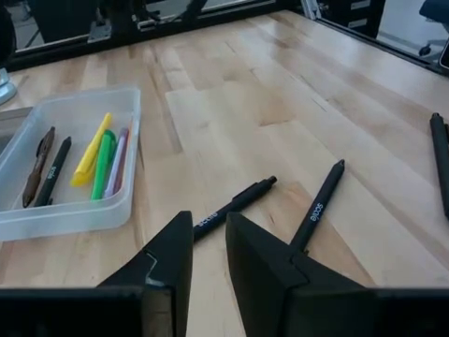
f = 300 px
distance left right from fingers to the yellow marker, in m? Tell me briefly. Maybe 0.109 meters left.
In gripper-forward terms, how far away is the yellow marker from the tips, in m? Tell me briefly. Approximately 0.188 meters.
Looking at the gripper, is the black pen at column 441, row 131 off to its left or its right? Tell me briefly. right
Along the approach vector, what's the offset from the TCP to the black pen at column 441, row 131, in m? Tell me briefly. Approximately 0.180 meters.
